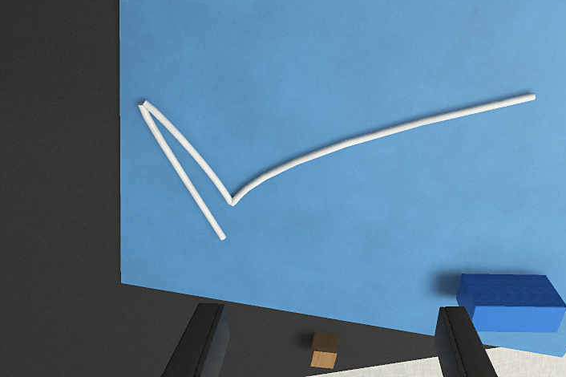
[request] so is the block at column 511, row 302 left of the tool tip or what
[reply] no
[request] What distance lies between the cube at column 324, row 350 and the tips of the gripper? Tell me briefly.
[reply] Estimated at 37.2 cm.
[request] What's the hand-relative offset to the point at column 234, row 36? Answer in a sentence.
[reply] 8.4 cm to the left, 6.7 cm up and 24.6 cm forward to get there.
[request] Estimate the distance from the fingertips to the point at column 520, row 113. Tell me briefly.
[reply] The gap is 30.4 cm.
